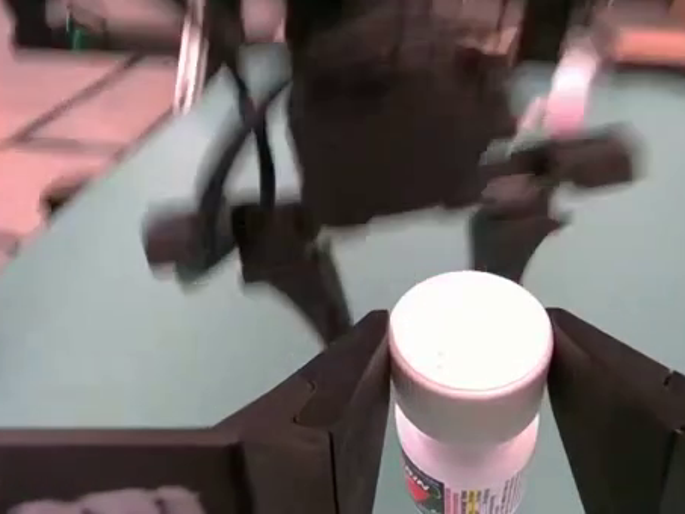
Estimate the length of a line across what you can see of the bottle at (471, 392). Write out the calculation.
Actual size ≈ 2.8 cm
Edges: (395, 392), (543, 392)
Apparent size = 543 - 395 = 148 px
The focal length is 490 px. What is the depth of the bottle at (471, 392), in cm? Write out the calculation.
Distance = focal length × actual size / apparent size = 490 × 2.8 / 148 = 9.3 cm
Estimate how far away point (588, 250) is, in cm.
33.2
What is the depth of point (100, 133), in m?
2.106
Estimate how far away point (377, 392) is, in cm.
8.4
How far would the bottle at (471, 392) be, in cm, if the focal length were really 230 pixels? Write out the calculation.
Distance = focal length × actual size / apparent size = 230 × 2.8 / 148 = 4.4 cm
